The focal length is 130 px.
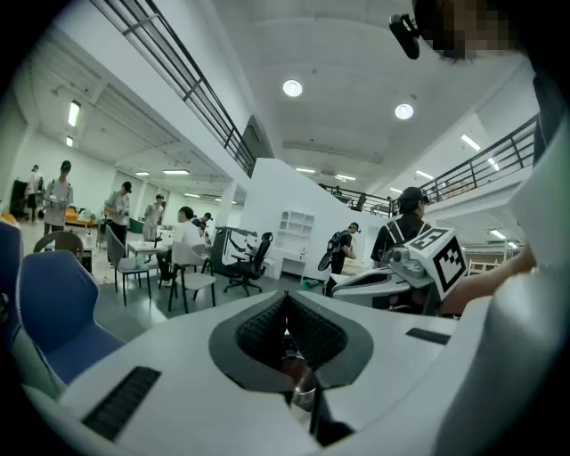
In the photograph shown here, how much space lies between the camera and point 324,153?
21.677ft

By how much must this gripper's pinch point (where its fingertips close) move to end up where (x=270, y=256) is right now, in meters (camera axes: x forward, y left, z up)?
(3.712, 0.456, -0.824)

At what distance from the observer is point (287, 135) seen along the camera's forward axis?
5924 millimetres

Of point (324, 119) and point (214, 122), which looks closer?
point (214, 122)

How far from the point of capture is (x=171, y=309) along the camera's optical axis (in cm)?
123.1

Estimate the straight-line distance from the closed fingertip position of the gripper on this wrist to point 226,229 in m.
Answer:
3.173

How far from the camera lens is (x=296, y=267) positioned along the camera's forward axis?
4.024m

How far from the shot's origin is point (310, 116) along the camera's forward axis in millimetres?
4486

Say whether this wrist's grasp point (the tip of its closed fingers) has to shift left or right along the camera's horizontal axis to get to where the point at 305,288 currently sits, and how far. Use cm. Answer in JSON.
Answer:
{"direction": "right", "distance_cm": 49.6}

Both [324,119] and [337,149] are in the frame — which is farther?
[337,149]

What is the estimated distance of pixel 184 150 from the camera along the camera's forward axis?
2621 mm

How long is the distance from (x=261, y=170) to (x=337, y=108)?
12.079ft

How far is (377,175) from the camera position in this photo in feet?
23.023

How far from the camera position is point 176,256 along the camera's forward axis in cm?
129.7

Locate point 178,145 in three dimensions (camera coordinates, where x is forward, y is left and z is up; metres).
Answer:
(2.404, 2.529, 1.916)

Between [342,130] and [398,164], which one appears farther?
[398,164]

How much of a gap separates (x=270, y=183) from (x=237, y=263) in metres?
3.124

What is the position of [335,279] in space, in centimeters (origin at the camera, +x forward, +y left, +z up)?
(161.2, -63.4, -67.6)

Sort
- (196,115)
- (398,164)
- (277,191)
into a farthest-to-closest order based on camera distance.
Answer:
1. (398,164)
2. (277,191)
3. (196,115)

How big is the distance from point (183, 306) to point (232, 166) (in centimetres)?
335.5

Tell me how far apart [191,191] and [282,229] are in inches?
236.82

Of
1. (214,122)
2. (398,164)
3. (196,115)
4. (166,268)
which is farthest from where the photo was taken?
(398,164)

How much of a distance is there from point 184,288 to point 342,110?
21.137 feet

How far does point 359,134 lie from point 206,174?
6.298 meters

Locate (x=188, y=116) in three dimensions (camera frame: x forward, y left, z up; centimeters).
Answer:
(160.8, 165.6, 188.1)

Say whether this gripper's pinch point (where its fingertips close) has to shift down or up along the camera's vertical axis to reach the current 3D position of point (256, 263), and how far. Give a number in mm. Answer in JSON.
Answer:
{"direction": "down", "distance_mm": 582}

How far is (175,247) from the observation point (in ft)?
4.312
